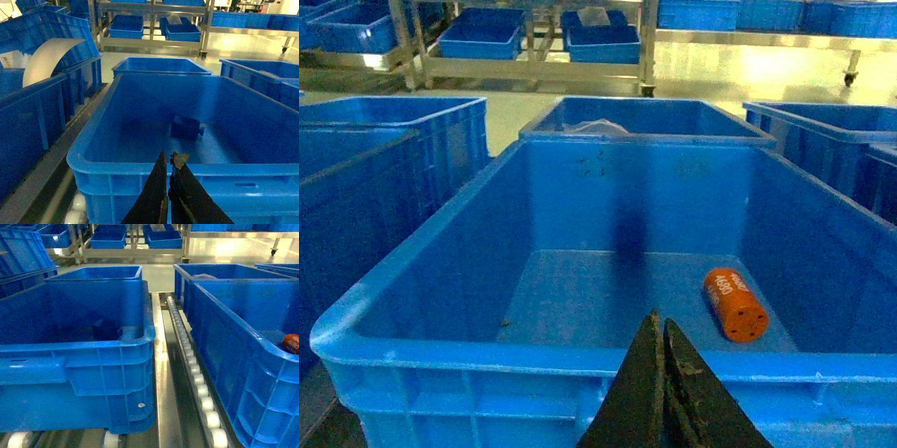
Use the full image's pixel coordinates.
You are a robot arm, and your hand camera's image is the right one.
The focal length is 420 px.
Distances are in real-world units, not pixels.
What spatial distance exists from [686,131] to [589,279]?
60.0 cm

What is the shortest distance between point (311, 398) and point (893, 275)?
1.420 feet

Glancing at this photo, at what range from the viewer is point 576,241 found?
0.595 meters

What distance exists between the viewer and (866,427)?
172 millimetres

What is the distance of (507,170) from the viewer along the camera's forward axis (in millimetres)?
442

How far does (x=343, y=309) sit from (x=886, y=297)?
0.328 metres

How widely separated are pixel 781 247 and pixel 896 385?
0.309m

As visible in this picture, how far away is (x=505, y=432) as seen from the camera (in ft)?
0.580

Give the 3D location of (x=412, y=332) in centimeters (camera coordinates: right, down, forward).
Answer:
(-10.2, 6.0, 23.4)

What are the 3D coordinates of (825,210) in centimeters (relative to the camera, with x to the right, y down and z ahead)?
(20.4, -1.3, 37.1)

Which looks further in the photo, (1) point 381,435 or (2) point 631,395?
(1) point 381,435

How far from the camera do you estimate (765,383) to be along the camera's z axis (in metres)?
0.163

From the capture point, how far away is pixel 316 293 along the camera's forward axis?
0.375m

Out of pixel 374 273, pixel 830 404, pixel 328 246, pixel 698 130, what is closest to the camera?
pixel 830 404

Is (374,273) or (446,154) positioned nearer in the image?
(374,273)

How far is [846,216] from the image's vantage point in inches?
13.35

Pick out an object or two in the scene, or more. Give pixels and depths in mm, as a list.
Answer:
- orange cap (735, 303): 408 mm

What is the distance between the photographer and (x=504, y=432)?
0.581 ft
